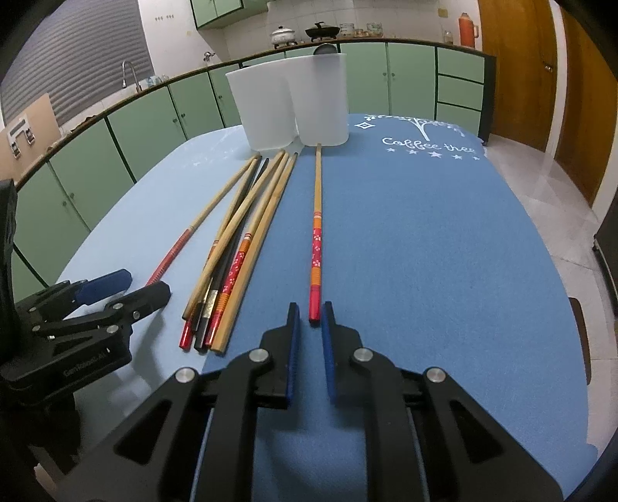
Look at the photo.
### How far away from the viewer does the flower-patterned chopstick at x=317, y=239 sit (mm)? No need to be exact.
Roughly 161 millimeters.

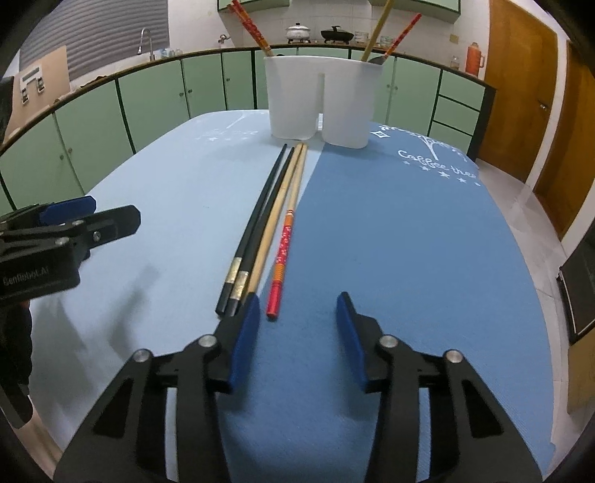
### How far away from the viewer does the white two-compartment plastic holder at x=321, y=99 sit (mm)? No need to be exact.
Roughly 253 millimeters.

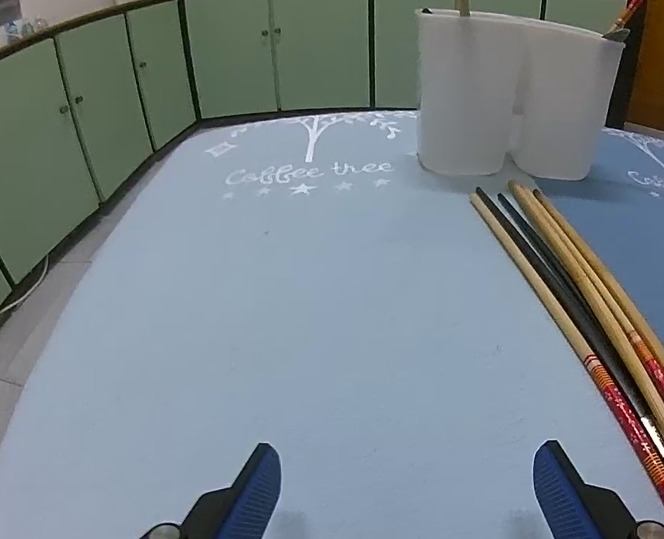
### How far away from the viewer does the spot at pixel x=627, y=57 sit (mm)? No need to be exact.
Roughly 1419 millimeters.

